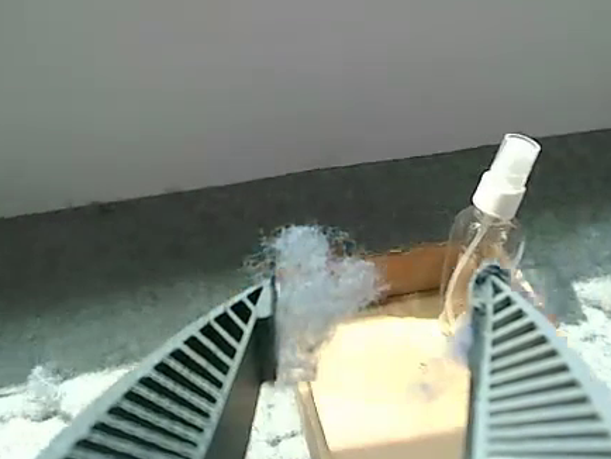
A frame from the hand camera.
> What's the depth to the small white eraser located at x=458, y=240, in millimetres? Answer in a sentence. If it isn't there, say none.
none
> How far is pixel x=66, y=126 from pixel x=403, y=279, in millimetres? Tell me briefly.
Around 254 millimetres.
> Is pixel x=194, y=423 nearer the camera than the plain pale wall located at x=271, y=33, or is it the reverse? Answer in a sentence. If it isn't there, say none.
That would be pixel x=194, y=423.
